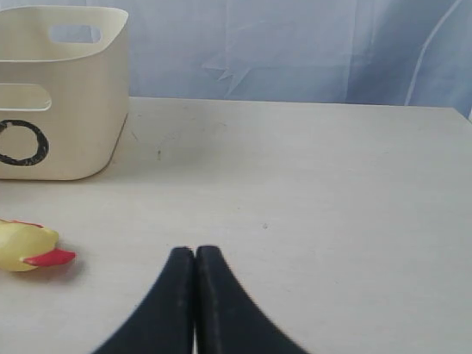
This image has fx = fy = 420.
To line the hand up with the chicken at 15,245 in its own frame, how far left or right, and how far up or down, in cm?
14.3 cm to the left, 11.3 cm down.

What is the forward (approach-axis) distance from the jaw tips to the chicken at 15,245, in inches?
8.0 in.

